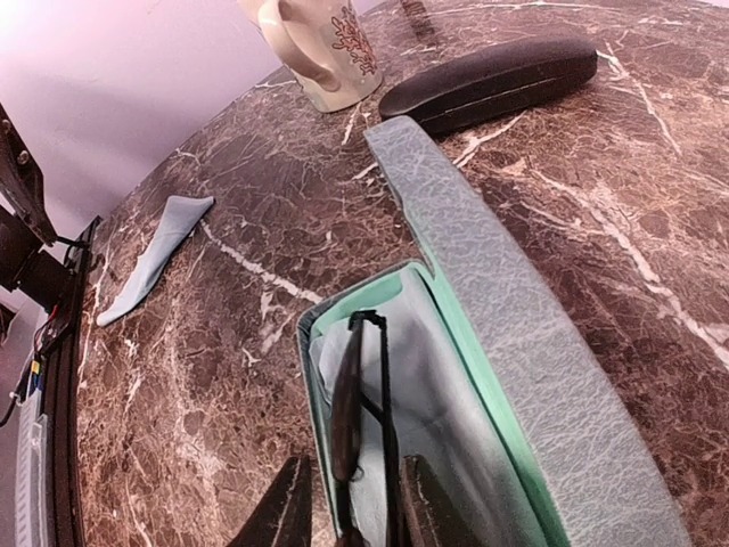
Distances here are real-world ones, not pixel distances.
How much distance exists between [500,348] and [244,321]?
19.0 cm

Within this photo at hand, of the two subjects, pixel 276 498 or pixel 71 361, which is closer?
pixel 276 498

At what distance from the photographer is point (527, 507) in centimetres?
9.3

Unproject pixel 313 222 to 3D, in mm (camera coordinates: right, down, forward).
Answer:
(-26, -34, 256)

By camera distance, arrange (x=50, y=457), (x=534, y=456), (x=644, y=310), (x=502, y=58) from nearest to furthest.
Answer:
(x=534, y=456) → (x=644, y=310) → (x=502, y=58) → (x=50, y=457)

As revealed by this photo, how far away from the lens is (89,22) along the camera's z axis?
420 millimetres

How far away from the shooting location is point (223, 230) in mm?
309

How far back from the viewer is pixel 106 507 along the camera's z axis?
0.608 feet

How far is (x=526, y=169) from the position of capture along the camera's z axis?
19.8 centimetres

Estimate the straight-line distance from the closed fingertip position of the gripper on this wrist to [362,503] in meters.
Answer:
0.042

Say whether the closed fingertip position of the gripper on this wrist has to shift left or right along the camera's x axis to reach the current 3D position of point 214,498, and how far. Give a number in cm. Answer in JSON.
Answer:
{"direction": "left", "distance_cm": 6.8}

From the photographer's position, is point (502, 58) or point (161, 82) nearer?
point (502, 58)

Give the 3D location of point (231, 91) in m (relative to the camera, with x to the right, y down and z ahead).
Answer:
(-0.207, -0.310, 0.594)

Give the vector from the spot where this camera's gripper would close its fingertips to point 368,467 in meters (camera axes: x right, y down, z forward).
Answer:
(0.005, 0.019, 0.038)

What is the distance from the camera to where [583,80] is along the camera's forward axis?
0.202m

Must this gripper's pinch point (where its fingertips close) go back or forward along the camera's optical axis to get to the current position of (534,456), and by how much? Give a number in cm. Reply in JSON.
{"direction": "back", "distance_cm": 4.4}

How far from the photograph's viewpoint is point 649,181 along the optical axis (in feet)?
0.505

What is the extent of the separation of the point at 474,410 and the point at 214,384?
14.9 cm

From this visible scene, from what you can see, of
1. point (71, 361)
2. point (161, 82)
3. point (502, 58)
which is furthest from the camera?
point (161, 82)

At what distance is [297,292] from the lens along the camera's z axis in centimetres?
22.2

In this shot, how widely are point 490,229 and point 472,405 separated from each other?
0.071 m

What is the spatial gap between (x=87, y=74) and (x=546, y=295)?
0.688 m

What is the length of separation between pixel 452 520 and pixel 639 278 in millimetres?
129

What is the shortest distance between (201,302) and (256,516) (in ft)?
0.717

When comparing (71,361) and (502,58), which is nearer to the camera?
(502,58)

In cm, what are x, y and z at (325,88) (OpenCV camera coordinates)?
(-2.6, -16.8, 32.5)

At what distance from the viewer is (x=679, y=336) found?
0.365 ft
